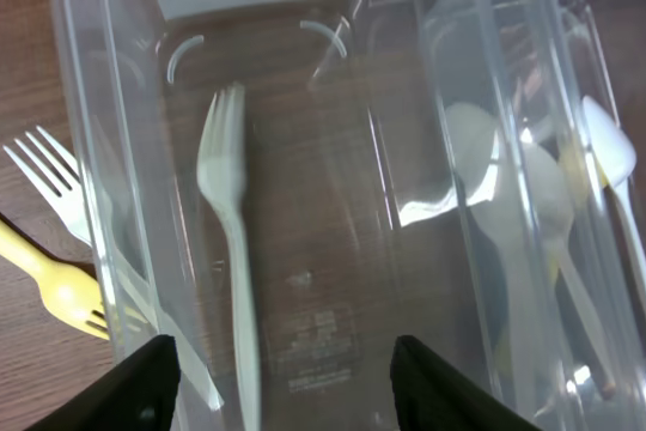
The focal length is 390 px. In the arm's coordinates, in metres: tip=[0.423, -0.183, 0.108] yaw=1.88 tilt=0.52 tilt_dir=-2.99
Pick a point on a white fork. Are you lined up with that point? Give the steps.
White fork: pixel (50, 180)
Spot straight below the gripper: (266, 291)
Offset right in the image ≈ -0.114 m
Offset up in the image ≈ 0.057 m
Image right, in the arm's axes = (cos(yaw), sin(yaw)) = (cos(1.88), sin(1.88)) = (-0.304, 0.953)
Image up, in the arm's axes = (-sin(yaw), cos(yaw)) = (-0.953, -0.304)
Move = offset right · image right + offset up · image up = -0.114 · (-0.304, 0.953) + 0.057 · (-0.953, -0.304) = (-0.020, -0.126) m
Goal = tip + move = (0.423, -0.183) + (-0.020, -0.126) = (0.403, -0.309) m
Distance to move = √((-0.020)² + (-0.126)²) = 0.128 m
Lined up (within 0.02 m)? 0.128 ≥ 0.02, so no
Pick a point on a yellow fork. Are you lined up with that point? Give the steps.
Yellow fork: pixel (7, 244)
Spot straight below the gripper: (266, 291)
Offset right in the image ≈ -0.133 m
Offset up in the image ≈ 0.023 m
Image right, in the arm's axes = (cos(yaw), sin(yaw)) = (cos(1.88), sin(1.88)) = (-0.304, 0.953)
Image up, in the arm's axes = (-sin(yaw), cos(yaw)) = (-0.953, -0.304)
Move = offset right · image right + offset up · image up = -0.133 · (-0.304, 0.953) + 0.023 · (-0.953, -0.304) = (0.019, -0.134) m
Goal = tip + move = (0.423, -0.183) + (0.019, -0.134) = (0.442, -0.317) m
Distance to move = √(0.019² + (-0.134)²) = 0.135 m
Lined up (within 0.02 m)? 0.135 ≥ 0.02, so no
